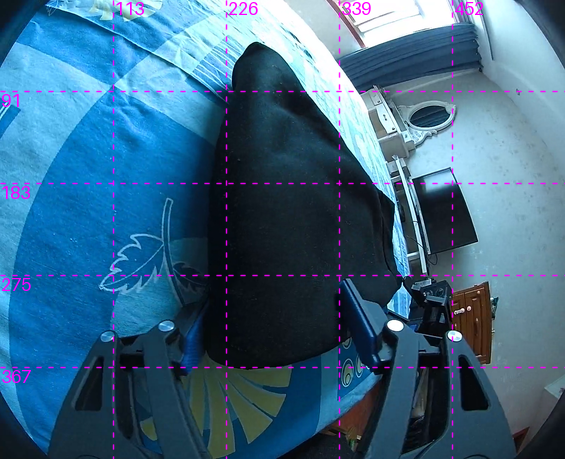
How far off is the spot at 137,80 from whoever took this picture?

3.7 in.

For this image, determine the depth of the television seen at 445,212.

63.9 in.

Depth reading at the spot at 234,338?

3.3 in.

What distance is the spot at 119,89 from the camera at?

3.3 in.

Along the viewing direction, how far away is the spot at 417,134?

88.4 in.

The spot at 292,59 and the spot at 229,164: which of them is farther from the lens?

The spot at 292,59.

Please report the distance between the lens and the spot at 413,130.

90.3 in.

